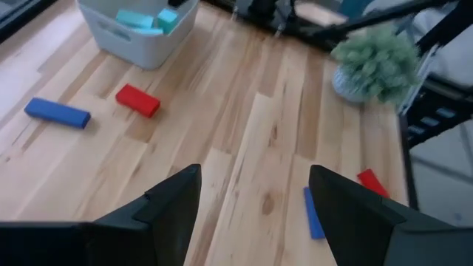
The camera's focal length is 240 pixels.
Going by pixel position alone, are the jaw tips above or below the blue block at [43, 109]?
The jaw tips appear below the blue block at [43, 109] in the picture.

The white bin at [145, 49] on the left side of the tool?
yes

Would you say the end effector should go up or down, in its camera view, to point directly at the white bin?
Per the wrist feed, pointing the jaws at the white bin needs a move up.

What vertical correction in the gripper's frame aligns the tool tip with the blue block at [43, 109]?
The up/down offset of the blue block at [43, 109] from the tool axis, in the gripper's frame, is 0.9 in down.

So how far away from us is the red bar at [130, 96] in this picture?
In this image, the depth of the red bar at [130, 96] is roughly 14.6 in.

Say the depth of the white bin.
From where the picture was taken, the white bin is about 15.0 in away.

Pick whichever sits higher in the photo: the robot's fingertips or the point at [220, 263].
The robot's fingertips are higher in the photo.

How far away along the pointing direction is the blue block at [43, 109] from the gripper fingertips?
The remaining forward travel before the fingers are even with the blue block at [43, 109] is 8.7 in.

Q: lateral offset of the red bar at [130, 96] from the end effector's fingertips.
Measured left/right from the fingertips, the red bar at [130, 96] sits 7.0 in to the left.

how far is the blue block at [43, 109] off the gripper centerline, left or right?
The side offset from the fingertips to the blue block at [43, 109] works out to 11.0 in to the left.

